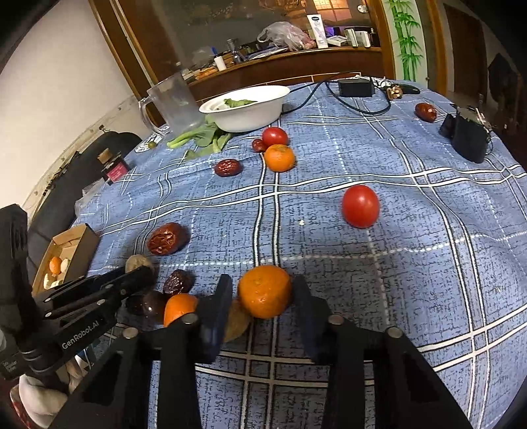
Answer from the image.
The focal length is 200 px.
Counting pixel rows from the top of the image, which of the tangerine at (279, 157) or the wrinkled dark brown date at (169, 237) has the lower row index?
the tangerine
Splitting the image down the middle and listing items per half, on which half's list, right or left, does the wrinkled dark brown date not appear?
right
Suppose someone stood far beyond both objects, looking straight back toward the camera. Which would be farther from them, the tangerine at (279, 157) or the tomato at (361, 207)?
the tomato
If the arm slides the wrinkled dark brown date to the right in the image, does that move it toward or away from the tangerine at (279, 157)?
toward
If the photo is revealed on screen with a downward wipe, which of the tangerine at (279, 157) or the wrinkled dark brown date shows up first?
the tangerine
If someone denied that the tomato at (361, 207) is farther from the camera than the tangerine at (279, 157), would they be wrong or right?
right
